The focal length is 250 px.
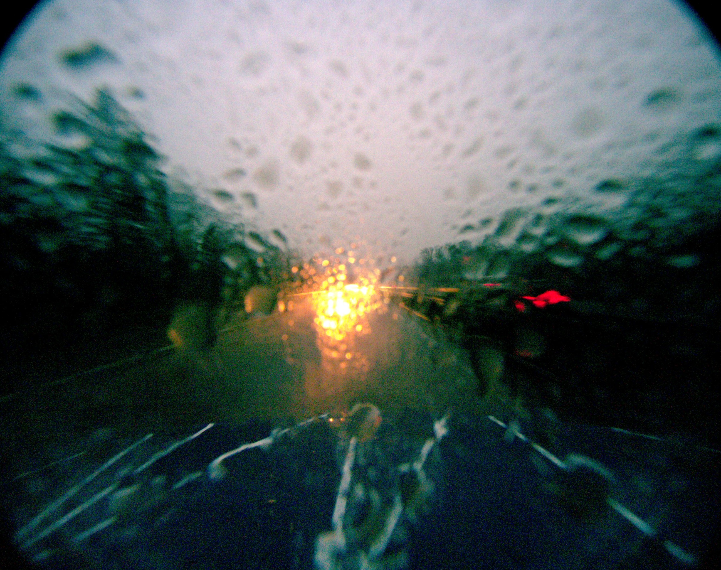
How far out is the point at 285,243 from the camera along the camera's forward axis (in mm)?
77055

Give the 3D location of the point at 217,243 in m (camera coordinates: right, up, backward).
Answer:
(-21.85, 6.75, -38.43)

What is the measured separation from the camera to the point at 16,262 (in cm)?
1293

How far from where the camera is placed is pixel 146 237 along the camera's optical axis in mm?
27174

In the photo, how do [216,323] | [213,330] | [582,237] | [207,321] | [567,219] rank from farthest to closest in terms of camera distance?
[567,219] → [582,237] → [207,321] → [216,323] → [213,330]

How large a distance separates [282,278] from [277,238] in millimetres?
27556

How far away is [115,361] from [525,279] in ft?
70.6

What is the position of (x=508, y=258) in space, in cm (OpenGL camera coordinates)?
(3524, 704, -6102)

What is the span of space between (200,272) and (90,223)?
1597 cm

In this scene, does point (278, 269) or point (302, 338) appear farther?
point (278, 269)

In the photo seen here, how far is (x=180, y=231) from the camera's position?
36254mm

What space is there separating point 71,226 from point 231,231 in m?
16.8

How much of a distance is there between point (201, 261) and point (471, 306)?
124ft

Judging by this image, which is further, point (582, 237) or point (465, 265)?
point (465, 265)

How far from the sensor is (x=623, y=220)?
34.6m

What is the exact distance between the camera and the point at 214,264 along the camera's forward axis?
43.9m

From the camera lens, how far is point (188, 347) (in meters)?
7.44

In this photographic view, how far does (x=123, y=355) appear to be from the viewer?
274 inches

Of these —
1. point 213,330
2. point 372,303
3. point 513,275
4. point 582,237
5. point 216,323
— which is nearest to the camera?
point 372,303

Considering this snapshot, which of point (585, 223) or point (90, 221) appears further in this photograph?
point (585, 223)

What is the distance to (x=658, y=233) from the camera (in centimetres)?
180

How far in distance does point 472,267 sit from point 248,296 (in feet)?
198

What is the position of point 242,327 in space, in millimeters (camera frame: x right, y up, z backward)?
(-5381, -1768, -11437)
